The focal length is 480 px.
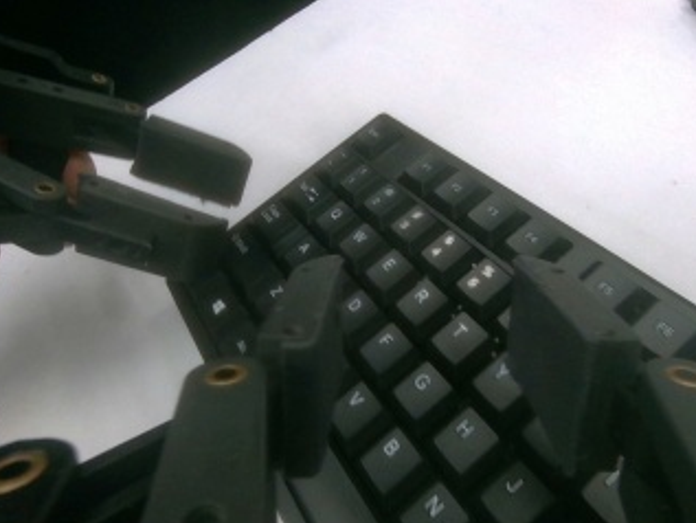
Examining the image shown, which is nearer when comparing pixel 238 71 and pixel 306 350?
pixel 306 350

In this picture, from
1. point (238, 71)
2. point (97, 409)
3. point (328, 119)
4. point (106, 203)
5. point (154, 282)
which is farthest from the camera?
point (238, 71)

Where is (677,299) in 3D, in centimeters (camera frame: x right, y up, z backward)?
(9.3, -1.1, -12.7)

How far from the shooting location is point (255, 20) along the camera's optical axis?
16.61 inches

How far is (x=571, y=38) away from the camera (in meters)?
0.247

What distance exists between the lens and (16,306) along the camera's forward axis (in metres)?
0.266

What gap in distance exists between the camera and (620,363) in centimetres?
6.7

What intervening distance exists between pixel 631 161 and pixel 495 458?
5.40 inches

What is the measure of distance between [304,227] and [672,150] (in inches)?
6.05

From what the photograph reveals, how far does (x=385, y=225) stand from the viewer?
18.4cm

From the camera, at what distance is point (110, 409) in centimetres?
20.3

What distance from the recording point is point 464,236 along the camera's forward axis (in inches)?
6.63

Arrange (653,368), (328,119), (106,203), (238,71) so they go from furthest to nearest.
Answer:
(238,71)
(328,119)
(106,203)
(653,368)

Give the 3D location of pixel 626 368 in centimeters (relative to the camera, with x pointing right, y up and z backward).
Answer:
(4.1, -1.6, -6.7)

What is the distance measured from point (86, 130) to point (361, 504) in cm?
16.0

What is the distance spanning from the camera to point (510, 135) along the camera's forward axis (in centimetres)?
21.9

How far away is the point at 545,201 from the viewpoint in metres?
0.190

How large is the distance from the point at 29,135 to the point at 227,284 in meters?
0.086

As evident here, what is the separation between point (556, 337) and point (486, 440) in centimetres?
6.0

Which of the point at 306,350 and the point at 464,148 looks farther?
the point at 464,148

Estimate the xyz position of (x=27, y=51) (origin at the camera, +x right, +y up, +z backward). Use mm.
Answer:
(-116, 76, -181)

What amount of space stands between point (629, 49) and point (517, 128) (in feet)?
0.242
